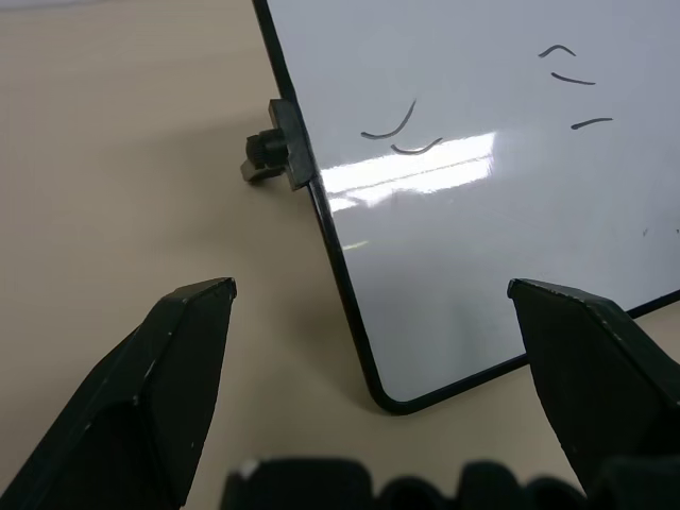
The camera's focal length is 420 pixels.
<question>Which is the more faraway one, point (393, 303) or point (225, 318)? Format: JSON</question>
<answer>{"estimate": "point (393, 303)"}</answer>
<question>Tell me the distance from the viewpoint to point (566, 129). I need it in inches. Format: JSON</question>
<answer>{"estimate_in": 6.8}</answer>
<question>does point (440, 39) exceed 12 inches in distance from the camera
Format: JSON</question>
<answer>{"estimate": false}</answer>
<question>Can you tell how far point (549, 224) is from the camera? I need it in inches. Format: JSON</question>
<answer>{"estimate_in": 6.5}</answer>
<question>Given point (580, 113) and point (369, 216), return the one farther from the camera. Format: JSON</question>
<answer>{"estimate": "point (580, 113)"}</answer>
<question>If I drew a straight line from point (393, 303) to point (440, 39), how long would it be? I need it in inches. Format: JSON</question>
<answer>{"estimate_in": 4.1}</answer>
